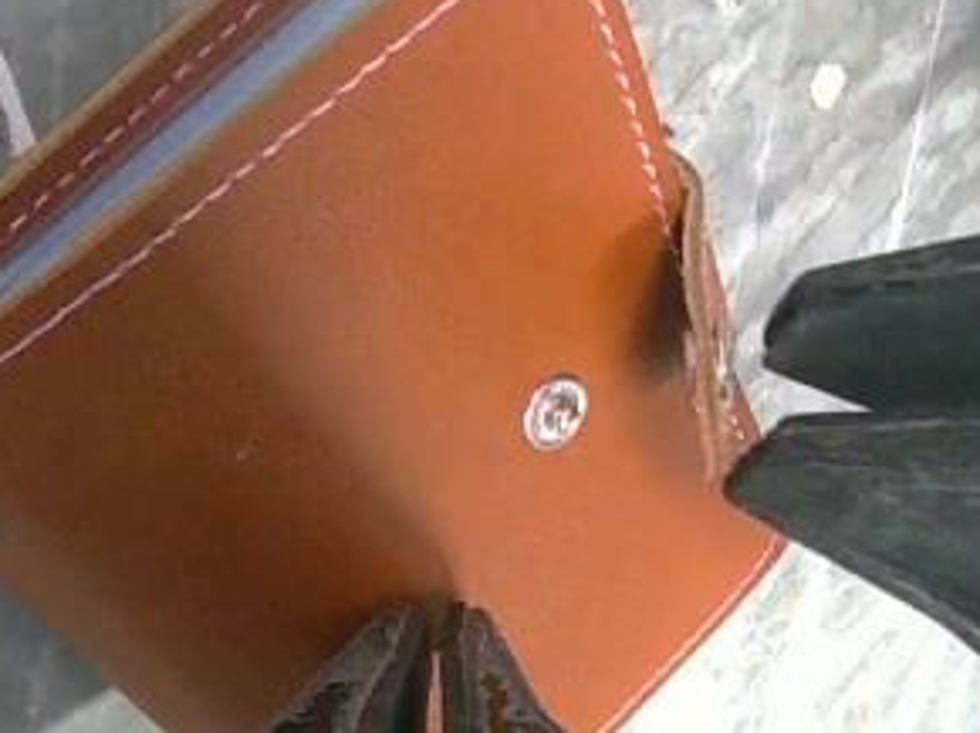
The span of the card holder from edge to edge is 7.9 cm.
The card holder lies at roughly 12.8 cm from the camera.
